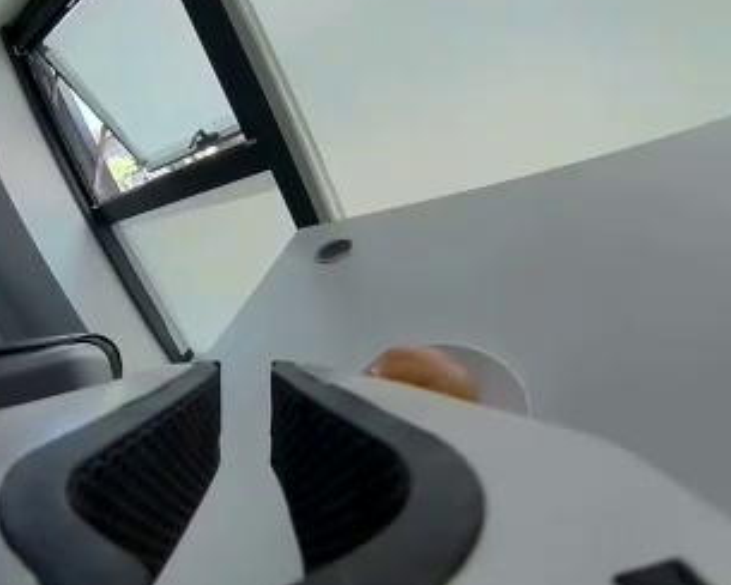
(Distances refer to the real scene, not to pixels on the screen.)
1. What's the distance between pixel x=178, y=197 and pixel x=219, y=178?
The distance from pixel x=178, y=197 to pixel x=219, y=178 is 0.198 m.
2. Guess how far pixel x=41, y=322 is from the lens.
As far as I can tell, pixel x=41, y=322 is 1.287 m from the camera.
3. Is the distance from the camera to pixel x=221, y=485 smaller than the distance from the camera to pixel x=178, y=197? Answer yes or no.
Yes
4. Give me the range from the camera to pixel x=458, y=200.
From where the picture was taken, pixel x=458, y=200 is about 0.566 m away.
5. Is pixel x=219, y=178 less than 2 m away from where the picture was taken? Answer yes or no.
Yes
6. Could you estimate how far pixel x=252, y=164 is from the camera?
The depth of pixel x=252, y=164 is 0.914 m.
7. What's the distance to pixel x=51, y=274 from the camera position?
Looking through the camera, pixel x=51, y=274 is about 1.013 m away.
